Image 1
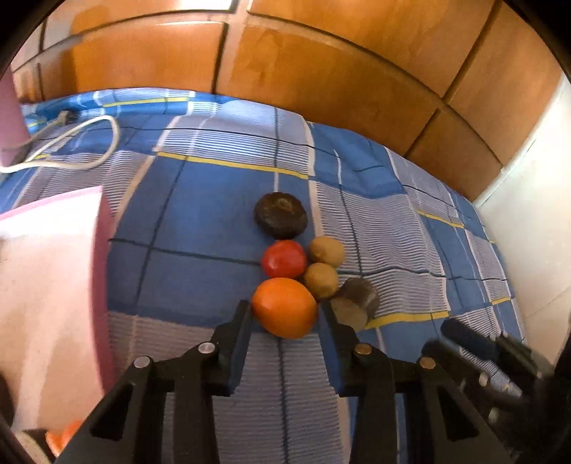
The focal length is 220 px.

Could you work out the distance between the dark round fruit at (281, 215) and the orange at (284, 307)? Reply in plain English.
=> Straight line: 7.8 cm.
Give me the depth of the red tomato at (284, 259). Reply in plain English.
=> Depth: 14.7 cm.
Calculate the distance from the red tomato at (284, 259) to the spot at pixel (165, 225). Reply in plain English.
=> Just about 9.5 cm.
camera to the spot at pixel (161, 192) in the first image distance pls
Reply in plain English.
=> The camera is 16.5 cm from the spot at pixel (161, 192) in the first image.
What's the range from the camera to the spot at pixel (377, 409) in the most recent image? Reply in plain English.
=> About 4.7 cm.
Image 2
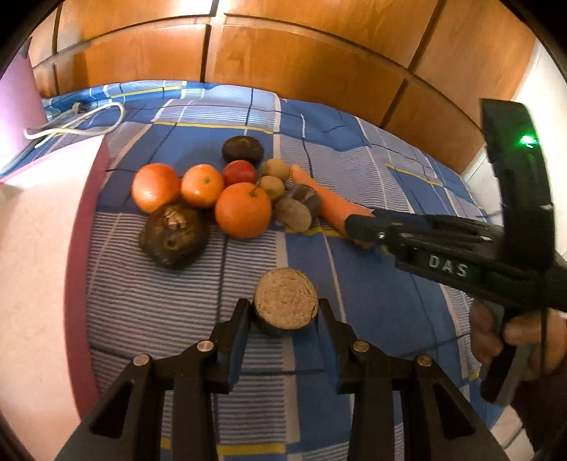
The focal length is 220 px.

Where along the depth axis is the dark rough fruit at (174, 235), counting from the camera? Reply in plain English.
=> Depth: 12.0 cm.
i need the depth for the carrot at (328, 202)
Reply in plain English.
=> It's 18.1 cm away.
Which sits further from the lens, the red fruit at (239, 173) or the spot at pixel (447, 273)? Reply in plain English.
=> That's the red fruit at (239, 173).
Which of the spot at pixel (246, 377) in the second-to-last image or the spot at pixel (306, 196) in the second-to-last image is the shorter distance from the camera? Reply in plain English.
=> Closer: the spot at pixel (246, 377) in the second-to-last image
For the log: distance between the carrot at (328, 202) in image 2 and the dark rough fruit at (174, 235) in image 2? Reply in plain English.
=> Around 12.5 cm, point to point.
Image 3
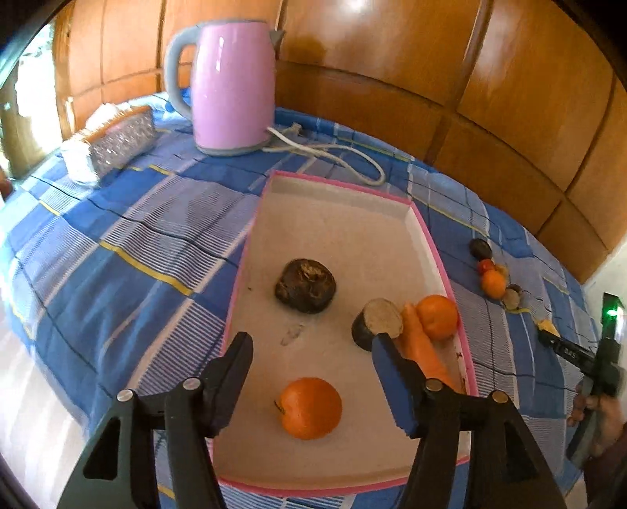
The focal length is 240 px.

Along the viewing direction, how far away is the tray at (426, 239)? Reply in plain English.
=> 24.9 cm or so.
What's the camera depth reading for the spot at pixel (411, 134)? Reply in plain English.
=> Somewhere near 41.7 cm.
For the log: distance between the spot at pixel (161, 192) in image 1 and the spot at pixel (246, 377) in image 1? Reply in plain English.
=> The distance is about 15.9 cm.
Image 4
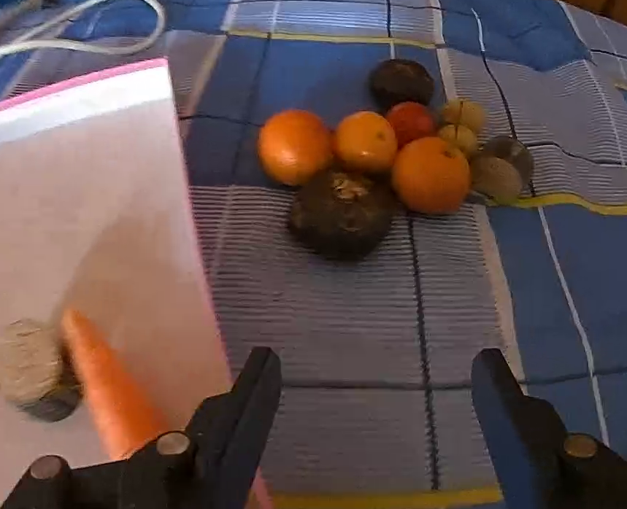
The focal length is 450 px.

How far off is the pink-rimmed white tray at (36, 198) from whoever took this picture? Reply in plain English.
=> 22.0 cm.
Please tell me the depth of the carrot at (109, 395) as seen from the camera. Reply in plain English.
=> 14.4 cm from the camera.
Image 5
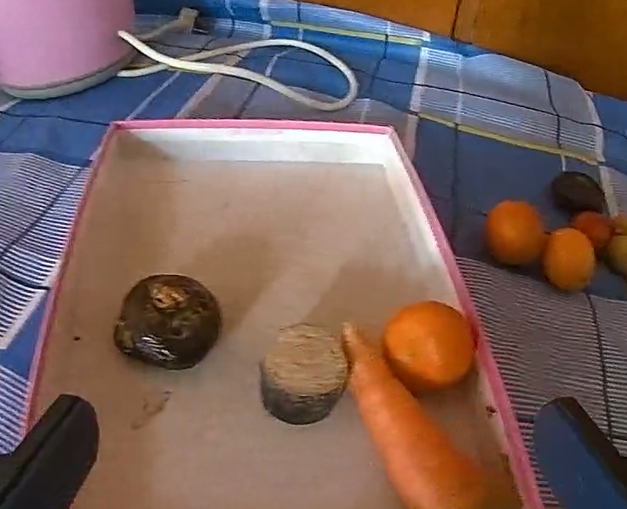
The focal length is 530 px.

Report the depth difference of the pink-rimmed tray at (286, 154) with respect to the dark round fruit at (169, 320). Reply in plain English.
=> 12.7 cm farther.
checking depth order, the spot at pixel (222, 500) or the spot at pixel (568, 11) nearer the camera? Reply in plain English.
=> The closer one is the spot at pixel (222, 500).
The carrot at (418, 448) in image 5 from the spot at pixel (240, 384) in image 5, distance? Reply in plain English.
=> Estimated: 8.4 cm.
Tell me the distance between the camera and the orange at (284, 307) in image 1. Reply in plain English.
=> 11.6 cm.
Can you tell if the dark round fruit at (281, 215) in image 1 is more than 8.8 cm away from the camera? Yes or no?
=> Yes
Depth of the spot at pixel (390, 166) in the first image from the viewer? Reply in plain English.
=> Looks like 30.4 cm.
